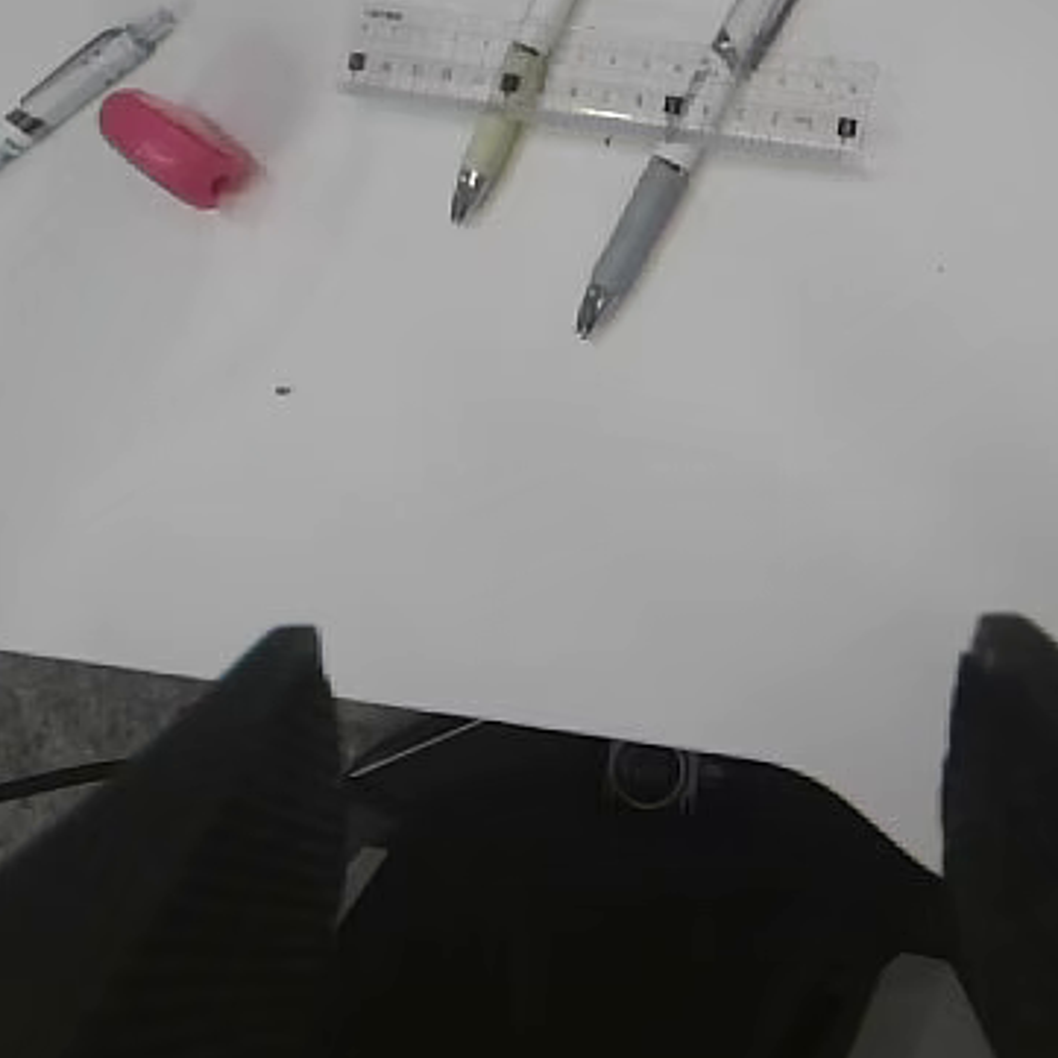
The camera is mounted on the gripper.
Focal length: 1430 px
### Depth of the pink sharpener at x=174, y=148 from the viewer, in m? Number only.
0.423

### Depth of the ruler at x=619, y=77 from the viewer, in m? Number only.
0.414

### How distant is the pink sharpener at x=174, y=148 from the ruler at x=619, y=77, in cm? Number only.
13.2

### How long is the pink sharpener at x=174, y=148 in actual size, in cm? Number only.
4.7

